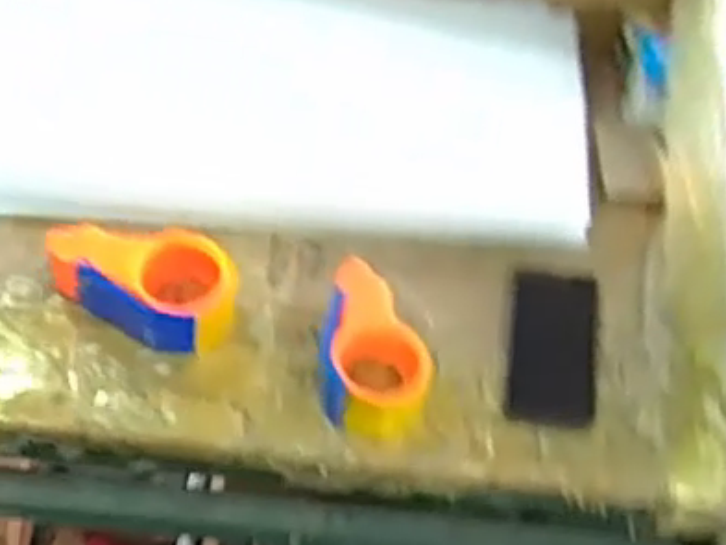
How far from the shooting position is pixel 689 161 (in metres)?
1.090

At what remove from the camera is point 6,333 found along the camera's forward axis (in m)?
0.949

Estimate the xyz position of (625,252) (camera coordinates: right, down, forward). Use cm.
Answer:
(24.2, -1.4, 107.4)

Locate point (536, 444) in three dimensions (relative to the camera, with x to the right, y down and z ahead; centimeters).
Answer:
(14.5, 14.7, 94.5)

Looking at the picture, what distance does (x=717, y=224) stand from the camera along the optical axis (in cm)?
106.7

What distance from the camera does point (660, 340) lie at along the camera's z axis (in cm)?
101.2

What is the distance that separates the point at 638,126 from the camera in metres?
1.155

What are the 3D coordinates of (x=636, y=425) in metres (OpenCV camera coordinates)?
(0.230, 0.132, 0.954)

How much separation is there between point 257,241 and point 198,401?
173mm

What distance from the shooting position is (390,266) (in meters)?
1.044

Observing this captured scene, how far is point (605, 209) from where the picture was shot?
1.107m

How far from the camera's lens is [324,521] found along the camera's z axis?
3.437 ft

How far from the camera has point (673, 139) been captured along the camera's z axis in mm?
1108
